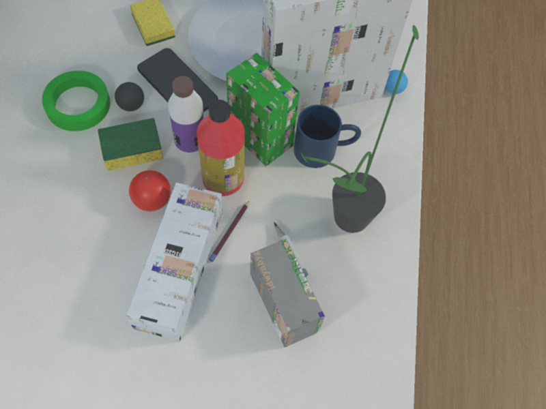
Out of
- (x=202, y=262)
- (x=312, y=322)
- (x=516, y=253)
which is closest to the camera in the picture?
(x=312, y=322)

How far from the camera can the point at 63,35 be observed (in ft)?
3.89

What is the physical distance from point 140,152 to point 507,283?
1.11 m

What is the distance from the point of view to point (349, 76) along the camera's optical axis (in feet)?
3.49

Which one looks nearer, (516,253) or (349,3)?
(349,3)

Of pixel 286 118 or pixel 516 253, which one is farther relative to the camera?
pixel 516 253

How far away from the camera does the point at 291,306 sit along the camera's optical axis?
0.88 meters

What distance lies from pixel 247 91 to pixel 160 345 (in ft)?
1.28

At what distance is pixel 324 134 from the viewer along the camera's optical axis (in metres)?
1.10

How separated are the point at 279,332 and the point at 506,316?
0.96 meters

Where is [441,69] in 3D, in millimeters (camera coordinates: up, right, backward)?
(424, 526, -2037)

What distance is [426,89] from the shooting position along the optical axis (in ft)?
6.56

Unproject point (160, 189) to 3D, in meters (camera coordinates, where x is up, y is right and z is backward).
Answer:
(0.022, -0.171, -0.992)

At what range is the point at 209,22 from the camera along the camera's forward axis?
1.20 meters

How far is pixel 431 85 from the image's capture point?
200.6cm

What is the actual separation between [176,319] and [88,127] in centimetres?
39.6

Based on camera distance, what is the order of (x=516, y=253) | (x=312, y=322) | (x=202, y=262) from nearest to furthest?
1. (x=312, y=322)
2. (x=202, y=262)
3. (x=516, y=253)

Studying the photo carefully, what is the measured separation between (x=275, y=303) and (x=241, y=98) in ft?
1.03

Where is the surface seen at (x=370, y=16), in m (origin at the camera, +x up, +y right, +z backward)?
(0.274, 0.143, -0.948)

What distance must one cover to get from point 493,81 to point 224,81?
1.17 meters

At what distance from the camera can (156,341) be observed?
0.94m

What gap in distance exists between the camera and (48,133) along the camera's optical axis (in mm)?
1091

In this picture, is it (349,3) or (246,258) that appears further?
(246,258)
